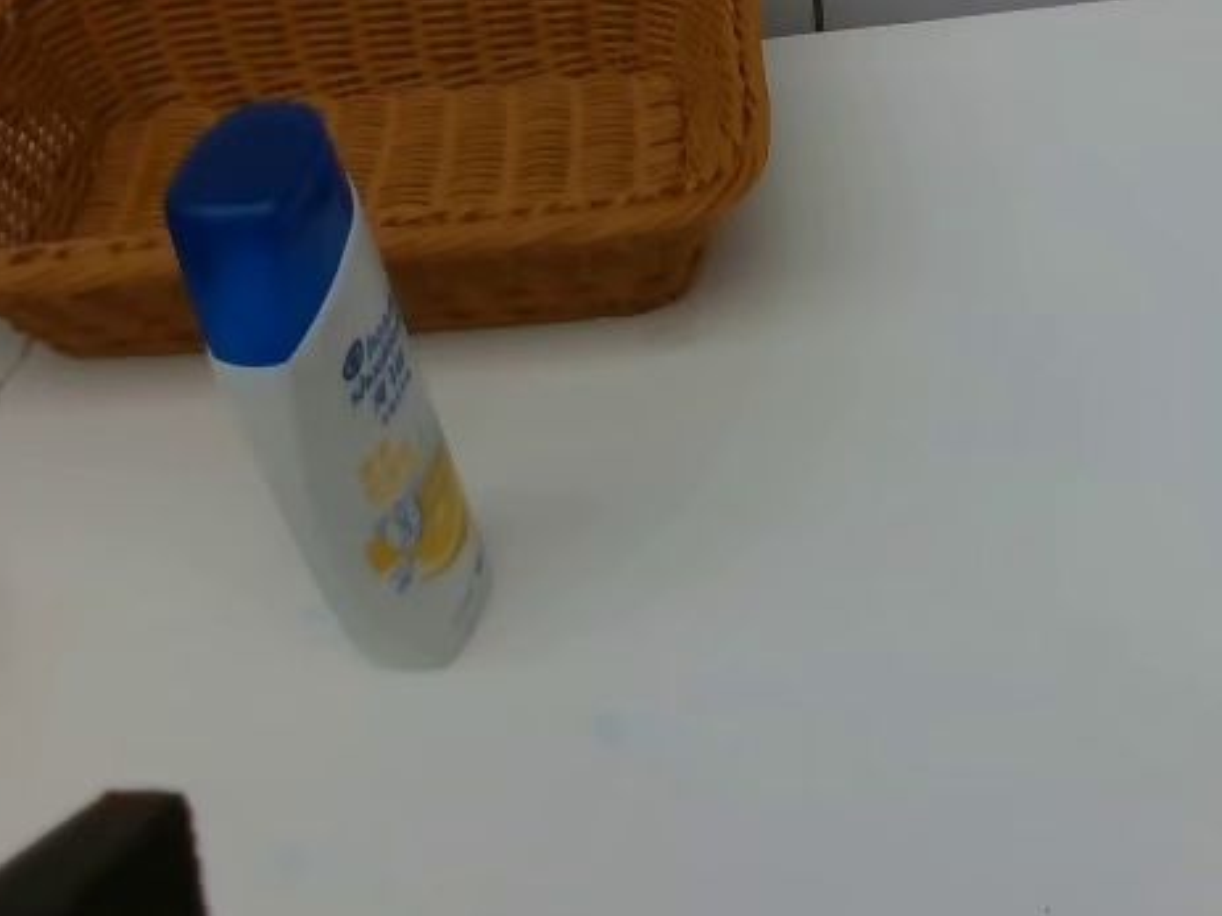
[request] I want to know how far the orange-tan basket at (365, 101) is from the tube at (339, 418). In centimeters, please.
[reply] ~33.2 cm.
